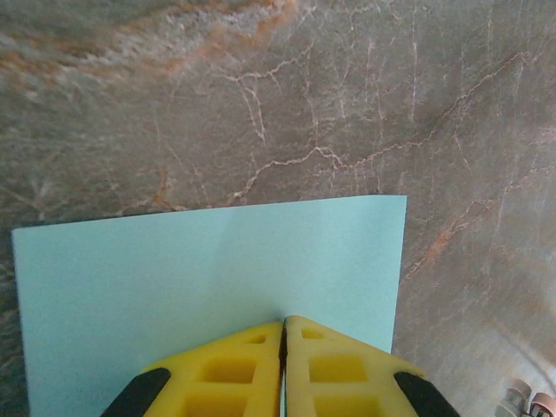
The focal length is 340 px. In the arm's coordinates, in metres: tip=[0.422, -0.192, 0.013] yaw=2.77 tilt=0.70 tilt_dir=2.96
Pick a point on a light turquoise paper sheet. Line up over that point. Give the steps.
Light turquoise paper sheet: at (120, 294)
Where the gripper would land: (278, 335)
Gap right in the picture ≈ -0.037 m
Gap up in the picture ≈ 0.029 m
Picture right, in the arm's axes = (cos(yaw), sin(yaw)) = (cos(2.77), sin(2.77)) = (-0.932, 0.363)
Picture up, in the arm's axes = (-sin(yaw), cos(yaw)) = (-0.363, -0.932)
Move = gap right × picture right + gap up × picture up = -0.037 × (-0.932, 0.363) + 0.029 × (-0.363, -0.932) = (0.024, -0.040) m
Goal = tip + move = (0.422, -0.192) + (0.024, -0.040) = (0.446, -0.232) m
Distance to move = √(0.024² + (-0.040)²) = 0.047 m
Lined up to begin with (within 0.02 m)? 0.047 ≥ 0.02, so no
